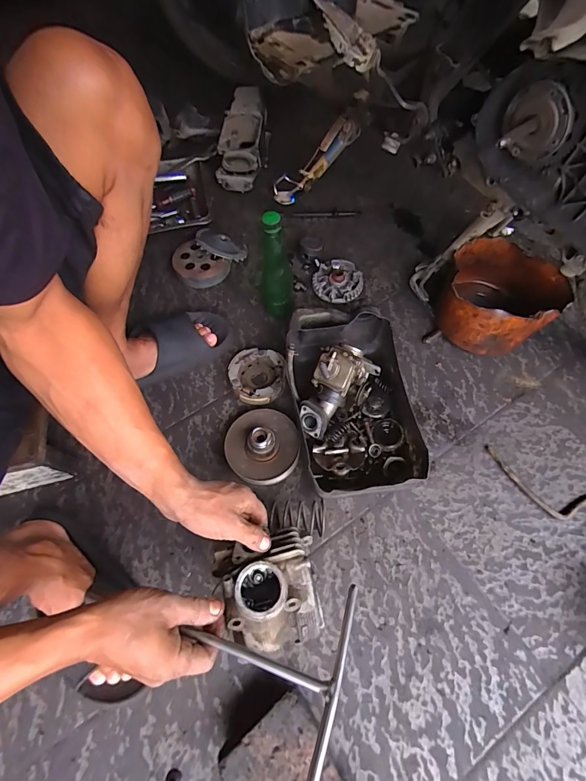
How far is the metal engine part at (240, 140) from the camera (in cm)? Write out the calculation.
Edge pixels: (244, 86), (236, 192)
Physical span ≈ 26.4 cm
Span in pixels = sqrt((244 - 236)^2 + (192 - 86)^2) = 106 px
Focal length ≈ 370 px
Depth = focal length * physical span / span in pixels = 370 * 26.4 / 106 = 92.2 cm
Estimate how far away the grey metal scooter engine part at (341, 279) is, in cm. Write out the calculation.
Edge pixels: (311, 281), (363, 281)
Physical span ≈ 10.7 cm
Span in pixels = 363 - 311 = 52 px
Depth = focal length * physical span / span in pixels = 370 * 10.7 / 52 = 76.1 cm
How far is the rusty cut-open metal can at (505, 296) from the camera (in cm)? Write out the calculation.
Edge pixels: (440, 296), (574, 296)
Physical span ≈ 24.1 cm
Span in pixels = 574 - 440 = 134 px
Depth = focal length * physical span / span in pixels = 370 * 24.1 / 134 = 66.5 cm
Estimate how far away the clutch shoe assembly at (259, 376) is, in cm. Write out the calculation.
Edge pixels: (256, 348), (256, 406)
Physical span ≈ 10.4 cm
Span in pixels = 406 - 348 = 58 px
Depth = focal length * physical span / span in pixels = 370 * 10.4 / 58 = 66.3 cm
